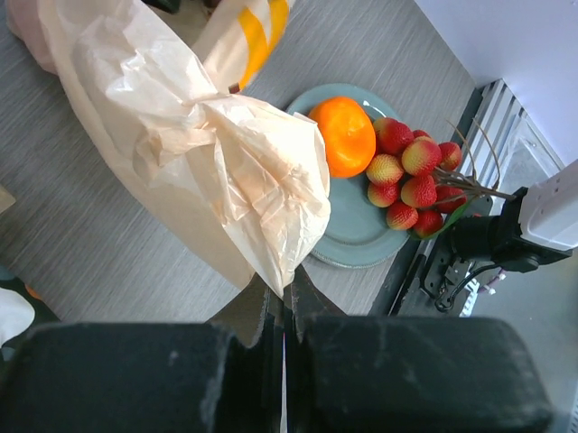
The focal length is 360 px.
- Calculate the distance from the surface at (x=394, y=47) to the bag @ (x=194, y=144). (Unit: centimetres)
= 47.4
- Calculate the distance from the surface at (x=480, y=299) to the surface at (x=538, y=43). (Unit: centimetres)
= 40.8
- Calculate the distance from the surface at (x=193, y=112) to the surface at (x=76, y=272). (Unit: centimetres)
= 24.3
